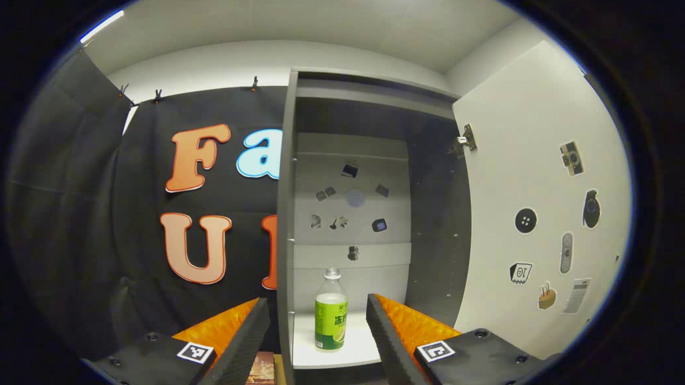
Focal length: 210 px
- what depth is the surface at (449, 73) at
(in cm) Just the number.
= 157.4
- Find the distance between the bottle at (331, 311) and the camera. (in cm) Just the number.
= 31.7
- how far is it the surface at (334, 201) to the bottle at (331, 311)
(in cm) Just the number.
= 34.9
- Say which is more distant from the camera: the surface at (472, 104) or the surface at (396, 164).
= surface at (396, 164)
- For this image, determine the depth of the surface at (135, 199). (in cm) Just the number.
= 57.2
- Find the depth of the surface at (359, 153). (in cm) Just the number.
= 64.5
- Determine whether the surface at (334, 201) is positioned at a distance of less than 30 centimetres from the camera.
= No
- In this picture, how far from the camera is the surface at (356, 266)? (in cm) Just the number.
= 55.7
